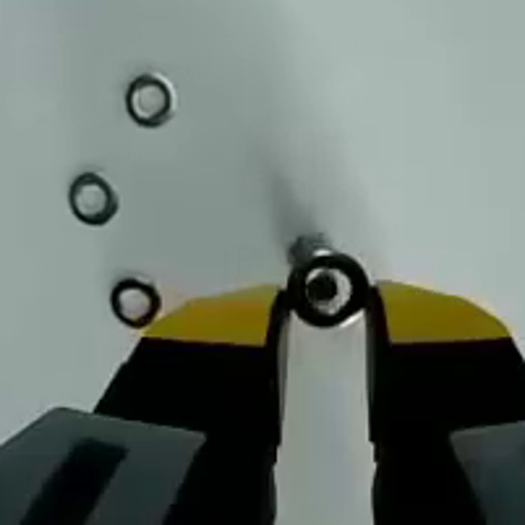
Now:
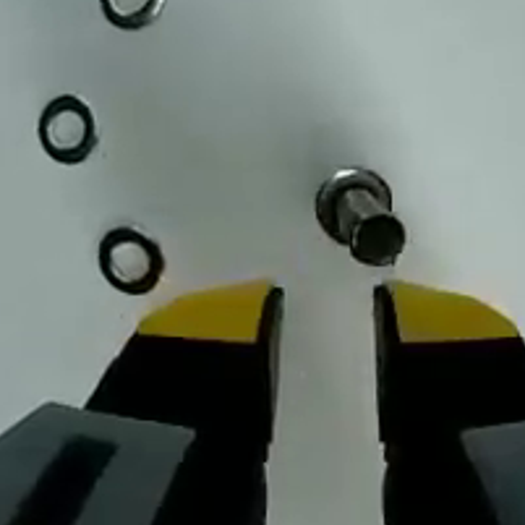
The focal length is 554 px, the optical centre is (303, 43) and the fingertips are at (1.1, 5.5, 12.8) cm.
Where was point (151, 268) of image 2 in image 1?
[152, 306]
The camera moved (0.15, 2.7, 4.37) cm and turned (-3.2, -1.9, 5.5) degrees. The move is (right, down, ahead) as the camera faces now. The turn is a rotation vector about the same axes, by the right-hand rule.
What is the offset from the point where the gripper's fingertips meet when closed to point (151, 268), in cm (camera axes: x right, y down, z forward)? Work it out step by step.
In image 1: (152, 306)
Lens distortion: too large to triangulate
Depth ≈ 13.5 cm
Right of the camera ≈ -4.1 cm
Down from the camera ≈ 6.0 cm
Offset = (right, down, depth) - fingertips = (-4.1, 6.0, 13.5) - (1.1, 5.5, 12.8) = (-5.2, 0.5, 0.7) cm
Would closing now pinch that exact spot? no
